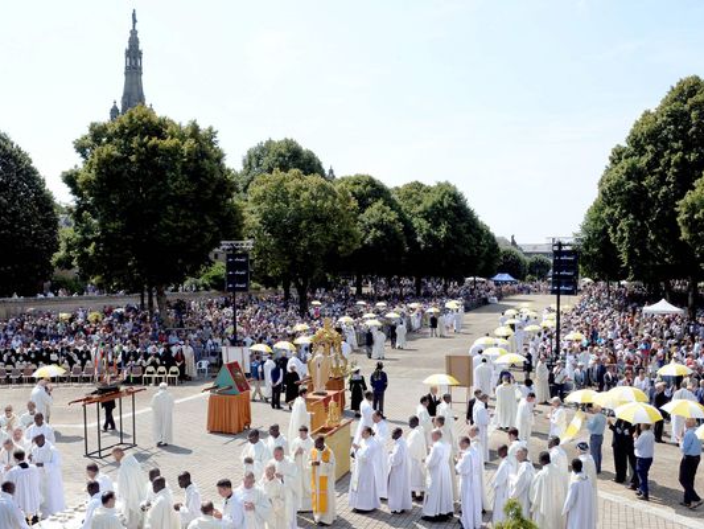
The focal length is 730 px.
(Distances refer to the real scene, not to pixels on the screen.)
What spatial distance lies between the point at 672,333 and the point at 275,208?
1026 inches

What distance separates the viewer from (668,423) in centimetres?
2119

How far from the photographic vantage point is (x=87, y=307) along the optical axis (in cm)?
4852

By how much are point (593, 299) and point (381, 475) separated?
51.5 metres

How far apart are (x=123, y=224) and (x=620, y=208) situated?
29.8 m

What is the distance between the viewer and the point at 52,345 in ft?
98.4

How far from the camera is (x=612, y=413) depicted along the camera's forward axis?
22.1 metres

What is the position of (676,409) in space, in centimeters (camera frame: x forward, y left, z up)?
(1469, -647, -288)

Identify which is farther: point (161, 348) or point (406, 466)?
point (161, 348)

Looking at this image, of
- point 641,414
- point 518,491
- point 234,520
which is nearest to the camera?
point 234,520

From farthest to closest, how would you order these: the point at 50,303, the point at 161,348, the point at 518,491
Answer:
the point at 50,303 → the point at 161,348 → the point at 518,491

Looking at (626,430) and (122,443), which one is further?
(122,443)

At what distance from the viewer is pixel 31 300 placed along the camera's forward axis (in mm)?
45424

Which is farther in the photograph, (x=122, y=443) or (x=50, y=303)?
(x=50, y=303)

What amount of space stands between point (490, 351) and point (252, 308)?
977 inches

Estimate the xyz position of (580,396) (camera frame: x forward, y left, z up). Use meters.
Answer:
(15.79, -4.90, -2.82)

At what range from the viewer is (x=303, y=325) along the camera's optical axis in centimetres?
3466

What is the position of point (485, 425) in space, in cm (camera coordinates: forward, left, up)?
(1607, -291, -351)

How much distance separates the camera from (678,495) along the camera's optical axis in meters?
14.5

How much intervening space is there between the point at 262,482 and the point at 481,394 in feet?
20.5

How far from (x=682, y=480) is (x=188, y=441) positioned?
37.9ft

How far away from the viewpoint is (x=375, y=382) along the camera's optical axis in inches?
817

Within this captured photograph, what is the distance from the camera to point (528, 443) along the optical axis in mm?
18068
